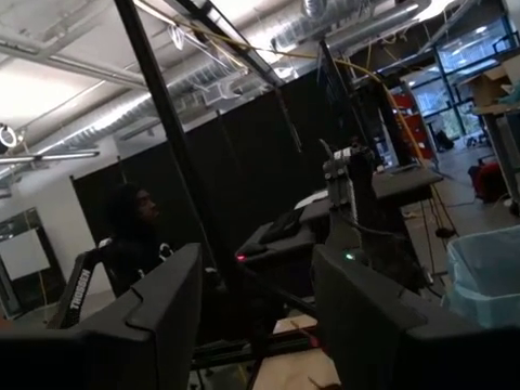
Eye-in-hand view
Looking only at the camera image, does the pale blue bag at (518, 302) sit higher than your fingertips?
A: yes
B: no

B

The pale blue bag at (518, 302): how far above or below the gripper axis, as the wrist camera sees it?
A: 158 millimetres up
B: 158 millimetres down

B

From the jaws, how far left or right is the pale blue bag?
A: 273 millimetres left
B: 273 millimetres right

B

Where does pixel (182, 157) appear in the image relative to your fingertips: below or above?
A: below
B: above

B

